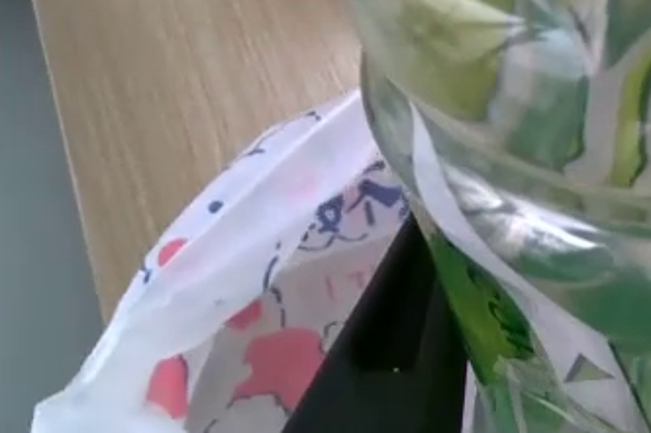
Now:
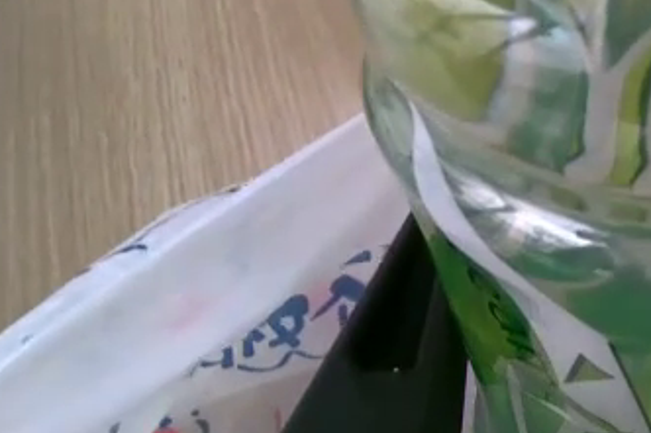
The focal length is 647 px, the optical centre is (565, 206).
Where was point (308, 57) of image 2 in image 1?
[308, 14]
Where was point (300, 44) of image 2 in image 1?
[299, 3]
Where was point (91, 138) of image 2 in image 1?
[144, 91]
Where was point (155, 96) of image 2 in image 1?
[188, 54]
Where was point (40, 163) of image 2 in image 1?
[109, 113]
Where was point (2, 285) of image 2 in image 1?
[106, 205]
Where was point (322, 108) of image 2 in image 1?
[325, 54]
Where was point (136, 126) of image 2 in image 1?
[178, 79]
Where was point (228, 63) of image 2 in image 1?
[242, 23]
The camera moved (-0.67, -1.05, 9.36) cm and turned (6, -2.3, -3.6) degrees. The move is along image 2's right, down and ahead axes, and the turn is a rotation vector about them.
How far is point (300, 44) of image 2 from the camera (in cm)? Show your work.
Same point in image 1: (299, 3)
Lens distortion: small
Without the rotation = (299, 3) rotated by (-6, 2.3, 3.6) degrees = (346, 63)
Parallax in x = 346 - 300 = 46 px
Pixels from centre = 346 - 565 = -219 px
Depth = (focal length * move right - pixels from centre * move ahead) / parallax = (647 * (-0.67) - (-219) * 9.36) / 46 = (-433.49 - (-2049.84)) / 46 = 1616.35 / 46 = 35.1 cm
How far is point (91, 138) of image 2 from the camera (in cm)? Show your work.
Same point in image 1: (144, 91)
Lens distortion: small
Without the rotation = (144, 91) rotated by (-6, 2.3, 3.6) degrees = (191, 137)
Parallax in x = 191 - 91 = 100 px
Pixels from centre = 191 - 565 = -374 px
Depth = (focal length * move right - pixels from centre * move ahead) / parallax = (647 * (-0.67) - (-374) * 9.36) / 100 = (-433.49 - (-3500.64)) / 100 = 3067.15 / 100 = 30.7 cm
